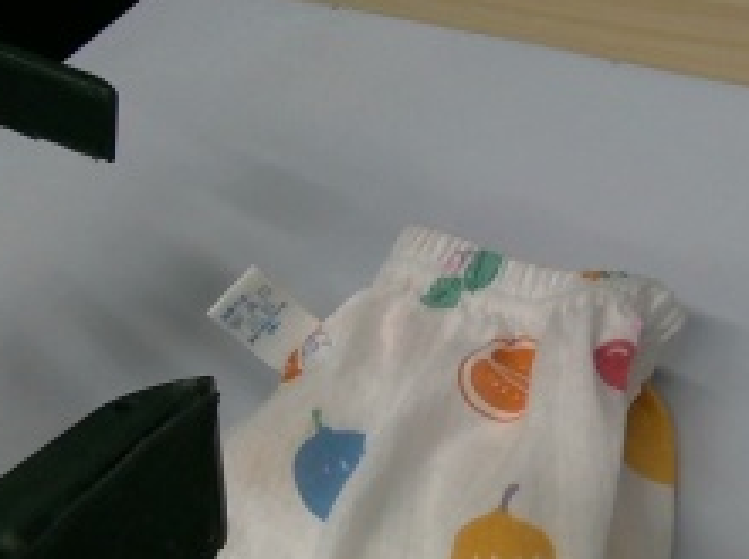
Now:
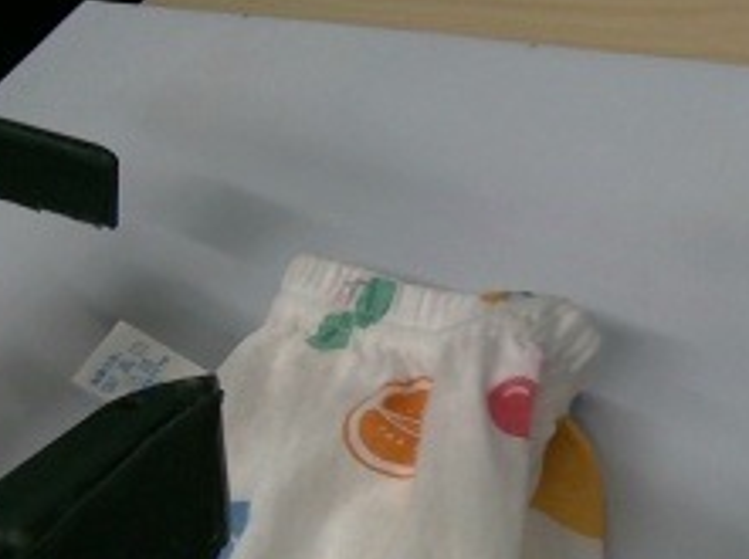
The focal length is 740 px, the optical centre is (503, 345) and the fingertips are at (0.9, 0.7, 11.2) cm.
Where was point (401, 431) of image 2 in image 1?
[506, 381]
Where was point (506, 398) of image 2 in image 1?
[609, 356]
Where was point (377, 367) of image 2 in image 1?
[483, 326]
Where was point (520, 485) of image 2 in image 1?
[619, 429]
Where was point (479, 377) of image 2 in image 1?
[589, 336]
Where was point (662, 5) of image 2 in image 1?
[732, 38]
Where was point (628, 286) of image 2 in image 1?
[702, 279]
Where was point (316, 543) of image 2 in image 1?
[422, 471]
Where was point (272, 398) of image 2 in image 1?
[384, 346]
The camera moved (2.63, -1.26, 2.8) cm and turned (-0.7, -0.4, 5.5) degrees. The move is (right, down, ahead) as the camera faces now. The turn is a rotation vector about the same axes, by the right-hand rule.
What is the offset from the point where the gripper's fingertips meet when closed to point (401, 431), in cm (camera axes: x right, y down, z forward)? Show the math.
In image 1: (506, 381)
Lens distortion: small
Corrected for the turn = (506, 381) rotated by (0.7, 0.4, -5.5) degrees = (514, 371)
Parallax in x = 514 - 401 = 113 px
Pixels from centre = 514 - 503 = 11 px
Depth = (focal length · move right - pixels from centre · move ahead) / parallax = (740 · 2.63 - 11 · 2.8) / 113 = (1946.2 - 30.8) / 113 = 1915.4 / 113 = 17.0 cm
Right of the camera = (x - centre x) · depth / focal length = (401 - 503) · 17.0 / 740 = -2.3 cm
Down from the camera = (y - centre y) · depth / focal length = (431 - 345) · 17.0 / 740 = 2.0 cm
From the fingertips = (right, down, depth) - fingertips = (-2.3, 2.0, 17.0) - (0.9, 0.7, 11.2) = (-3.2, 1.3, 5.8) cm
Would the fingertips close on that exact spot? no
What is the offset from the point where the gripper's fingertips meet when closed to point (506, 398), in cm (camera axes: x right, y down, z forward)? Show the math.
In image 1: (609, 356)
Lens distortion: small
Corrected for the turn = (609, 356) rotated by (0.7, 0.4, -5.5) degrees = (614, 337)
Parallax in x = 614 - 506 = 108 px
Pixels from centre = 614 - 503 = 111 px
Depth = (focal length · move right - pixels from centre · move ahead) / parallax = (740 · 2.63 - 111 · 2.8) / 108 = (1946.2 - 310.8) / 108 = 1635.4 / 108 = 15.1 cm
Right of the camera = (x - centre x) · depth / focal length = (506 - 503) · 15.1 / 740 = 0.1 cm
Down from the camera = (y - centre y) · depth / focal length = (398 - 345) · 15.1 / 740 = 1.1 cm
From the fingertips = (right, down, depth) - fingertips = (0.1, 1.1, 15.1) - (0.9, 0.7, 11.2) = (-0.8, 0.4, 3.9) cm
Would the fingertips close on that exact spot? no
